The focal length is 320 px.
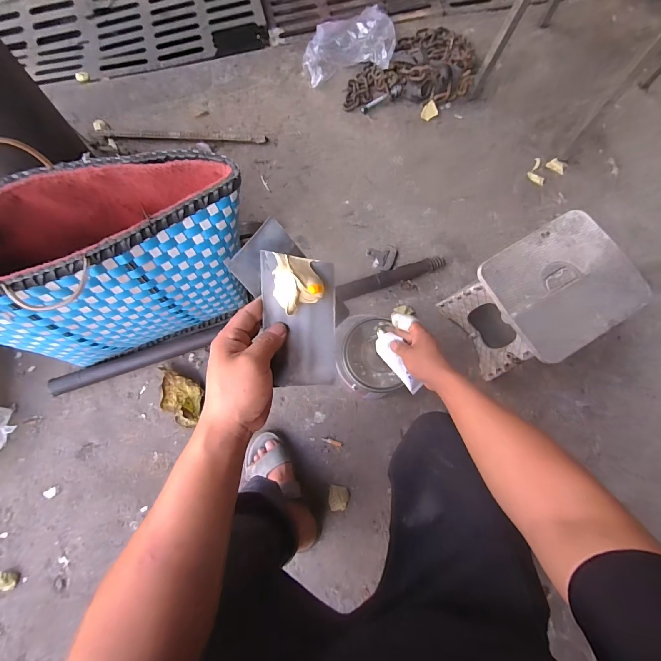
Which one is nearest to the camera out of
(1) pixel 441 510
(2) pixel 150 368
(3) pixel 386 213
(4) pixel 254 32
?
(1) pixel 441 510

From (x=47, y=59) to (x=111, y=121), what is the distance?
17.76 inches

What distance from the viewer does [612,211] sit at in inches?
36.60

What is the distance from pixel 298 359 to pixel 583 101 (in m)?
1.288

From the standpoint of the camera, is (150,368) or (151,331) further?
(150,368)

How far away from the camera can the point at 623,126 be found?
103.5cm

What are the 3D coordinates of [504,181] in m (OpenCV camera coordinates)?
(0.509, -0.435, 0.947)

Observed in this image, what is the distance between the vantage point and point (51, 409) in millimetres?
787

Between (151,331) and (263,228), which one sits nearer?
(263,228)

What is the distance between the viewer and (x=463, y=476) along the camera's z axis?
1.460 ft

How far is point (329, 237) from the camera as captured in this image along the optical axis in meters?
0.885

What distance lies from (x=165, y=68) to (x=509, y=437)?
1433 mm

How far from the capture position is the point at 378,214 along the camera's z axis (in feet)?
2.979

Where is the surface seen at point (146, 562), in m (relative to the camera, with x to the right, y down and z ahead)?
(-0.140, 0.177, 0.247)

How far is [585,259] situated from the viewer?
645 mm

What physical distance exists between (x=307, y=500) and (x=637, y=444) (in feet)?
2.676

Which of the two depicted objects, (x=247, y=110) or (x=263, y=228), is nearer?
(x=263, y=228)

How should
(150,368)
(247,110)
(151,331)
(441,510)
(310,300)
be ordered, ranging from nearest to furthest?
1. (310,300)
2. (441,510)
3. (151,331)
4. (150,368)
5. (247,110)

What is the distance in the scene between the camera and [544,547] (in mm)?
319

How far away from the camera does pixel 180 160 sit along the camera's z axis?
54.0 centimetres

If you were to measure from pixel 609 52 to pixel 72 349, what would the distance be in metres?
1.770

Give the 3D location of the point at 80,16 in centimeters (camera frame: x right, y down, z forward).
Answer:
(-90.2, -113.3, 117.1)

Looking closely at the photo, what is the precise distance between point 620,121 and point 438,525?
1351 mm
